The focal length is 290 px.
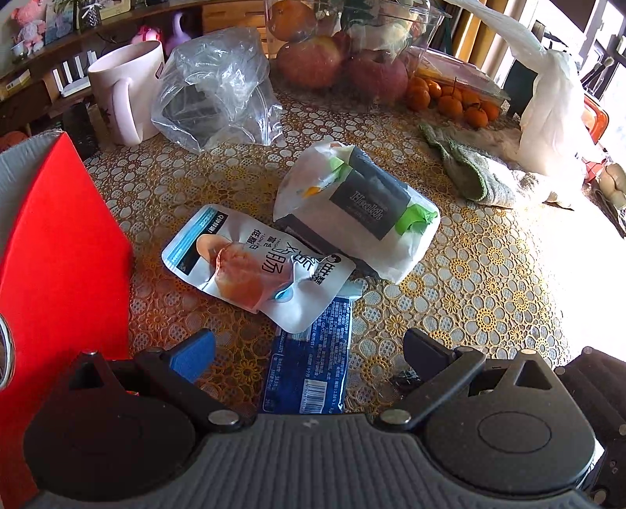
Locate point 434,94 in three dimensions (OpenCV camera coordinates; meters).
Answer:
(0.182, -0.241, 0.350)

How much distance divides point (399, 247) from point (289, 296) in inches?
2.90

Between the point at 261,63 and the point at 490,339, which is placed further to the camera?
the point at 261,63

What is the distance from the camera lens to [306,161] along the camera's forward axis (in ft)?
0.630

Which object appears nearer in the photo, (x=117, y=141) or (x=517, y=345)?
(x=517, y=345)

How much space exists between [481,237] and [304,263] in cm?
17.1

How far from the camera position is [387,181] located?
0.167 m

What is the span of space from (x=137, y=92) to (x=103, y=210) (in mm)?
144

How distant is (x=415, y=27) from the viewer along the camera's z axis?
0.778 feet

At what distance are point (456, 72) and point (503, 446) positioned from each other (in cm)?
48.8

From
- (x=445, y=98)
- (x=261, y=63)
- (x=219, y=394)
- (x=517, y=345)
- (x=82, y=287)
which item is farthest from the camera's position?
(x=445, y=98)

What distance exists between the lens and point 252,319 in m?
0.174

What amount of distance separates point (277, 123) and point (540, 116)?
0.326 m

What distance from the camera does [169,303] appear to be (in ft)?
0.563

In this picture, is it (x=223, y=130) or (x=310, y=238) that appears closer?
(x=310, y=238)

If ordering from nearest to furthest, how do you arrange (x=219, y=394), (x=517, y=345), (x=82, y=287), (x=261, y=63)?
(x=82, y=287)
(x=219, y=394)
(x=517, y=345)
(x=261, y=63)

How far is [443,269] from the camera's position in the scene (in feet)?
0.683

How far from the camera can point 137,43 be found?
0.210m

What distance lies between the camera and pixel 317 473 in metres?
0.044

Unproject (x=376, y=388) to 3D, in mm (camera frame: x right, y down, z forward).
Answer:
(40, 76, 159)

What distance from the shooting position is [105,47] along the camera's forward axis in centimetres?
98.0

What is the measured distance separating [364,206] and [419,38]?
0.254 metres

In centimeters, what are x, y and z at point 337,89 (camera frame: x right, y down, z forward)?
(3.5, -21.3, 32.0)
